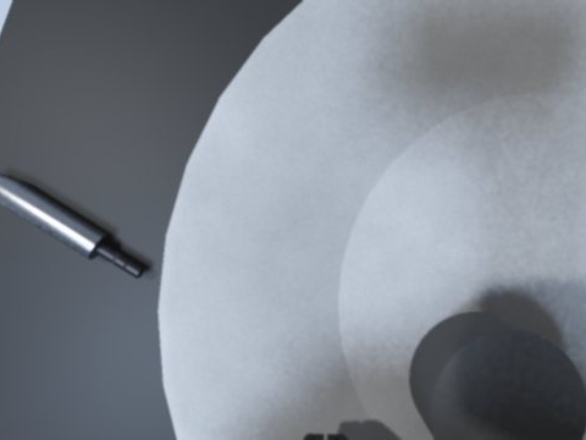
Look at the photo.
Operator: Where along the depth axis is the cylinder at (496, 383), counting from the camera?
Robot: 107 mm
Operator: Report the depth value at the plug at (55, 220).
Robot: 131 mm
Operator: I'm wondering how far the plate at (449, 212) is from the plug at (55, 220).
Robot: 109 mm
Operator: What distance is point (431, 270) from the camera at?
Robot: 131 mm
Operator: Is point (68, 345) in excess of 58 mm from the lens? Yes or no?
Robot: Yes
Operator: Tell me if the plate at (449, 212) is nearer to the camera than 53 mm. Yes or no?
Robot: No
